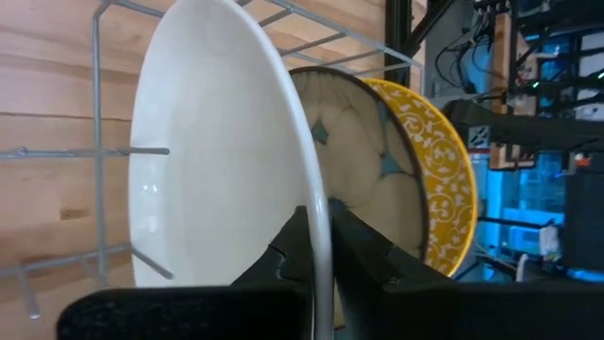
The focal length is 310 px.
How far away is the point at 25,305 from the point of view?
0.792 feet

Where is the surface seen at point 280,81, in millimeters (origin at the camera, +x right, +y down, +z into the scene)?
(-6, -25, 91)

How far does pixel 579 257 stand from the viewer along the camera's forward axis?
10.489 ft

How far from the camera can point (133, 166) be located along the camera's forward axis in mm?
222

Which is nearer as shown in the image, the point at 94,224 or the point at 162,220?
the point at 162,220

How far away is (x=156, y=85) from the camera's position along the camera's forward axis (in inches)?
7.71

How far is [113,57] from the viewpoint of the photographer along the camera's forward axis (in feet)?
0.912

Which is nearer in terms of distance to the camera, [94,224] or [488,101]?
[94,224]

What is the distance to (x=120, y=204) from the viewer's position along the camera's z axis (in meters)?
0.287

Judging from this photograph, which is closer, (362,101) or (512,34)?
(362,101)

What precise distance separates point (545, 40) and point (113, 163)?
286.9cm

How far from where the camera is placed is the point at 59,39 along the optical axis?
0.818ft

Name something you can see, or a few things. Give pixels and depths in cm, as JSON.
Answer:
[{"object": "white plate", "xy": [218, 161], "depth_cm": 17.4}]

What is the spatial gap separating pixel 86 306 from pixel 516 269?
390.4cm

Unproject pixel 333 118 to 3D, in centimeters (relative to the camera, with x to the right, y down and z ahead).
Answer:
(2.4, -3.7, 23.3)

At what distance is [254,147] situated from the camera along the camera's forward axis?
0.491ft

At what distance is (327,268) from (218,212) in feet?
0.361

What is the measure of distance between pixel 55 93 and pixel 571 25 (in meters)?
2.953
